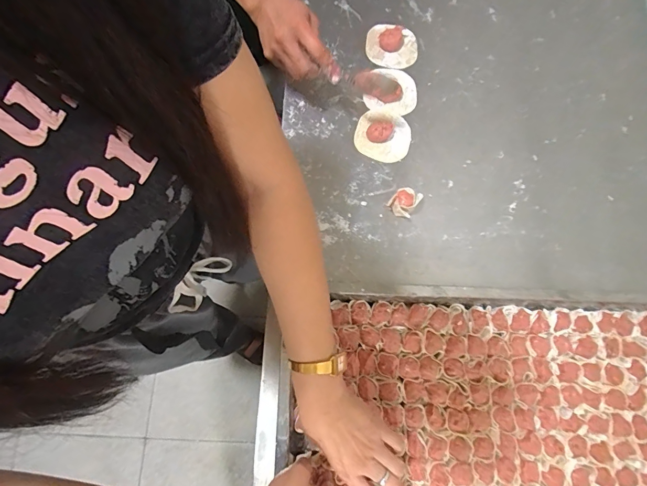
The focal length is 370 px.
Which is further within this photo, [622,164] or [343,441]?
[622,164]

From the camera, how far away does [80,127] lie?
0.539ft

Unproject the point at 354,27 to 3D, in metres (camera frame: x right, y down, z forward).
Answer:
(0.052, -0.359, 0.610)

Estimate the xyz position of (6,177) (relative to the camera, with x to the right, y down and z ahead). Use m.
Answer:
(-0.134, -0.027, 0.154)

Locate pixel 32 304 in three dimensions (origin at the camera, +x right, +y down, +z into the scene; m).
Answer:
(-0.150, 0.032, 0.189)

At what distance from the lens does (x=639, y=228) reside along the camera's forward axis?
1.717 feet

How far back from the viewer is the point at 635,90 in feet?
1.915

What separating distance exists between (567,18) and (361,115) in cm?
40.2

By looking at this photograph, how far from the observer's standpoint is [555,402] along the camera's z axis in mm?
444

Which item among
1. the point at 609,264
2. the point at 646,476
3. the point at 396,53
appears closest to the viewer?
the point at 646,476

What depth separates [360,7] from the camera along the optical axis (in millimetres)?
618

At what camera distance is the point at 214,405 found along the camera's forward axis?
1.205m

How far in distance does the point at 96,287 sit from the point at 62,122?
0.327 ft

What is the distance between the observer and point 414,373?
448 millimetres

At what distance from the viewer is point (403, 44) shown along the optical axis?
1.959 feet

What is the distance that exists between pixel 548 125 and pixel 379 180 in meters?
0.283

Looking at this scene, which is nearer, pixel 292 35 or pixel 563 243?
pixel 292 35

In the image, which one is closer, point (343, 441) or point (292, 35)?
point (343, 441)

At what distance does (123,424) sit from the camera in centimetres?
112.6

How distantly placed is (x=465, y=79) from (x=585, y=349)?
0.429 metres

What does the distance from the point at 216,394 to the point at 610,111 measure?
1251mm

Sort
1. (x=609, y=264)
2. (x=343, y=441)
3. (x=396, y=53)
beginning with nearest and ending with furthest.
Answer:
(x=343, y=441)
(x=609, y=264)
(x=396, y=53)

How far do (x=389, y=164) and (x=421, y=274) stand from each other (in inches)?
6.71
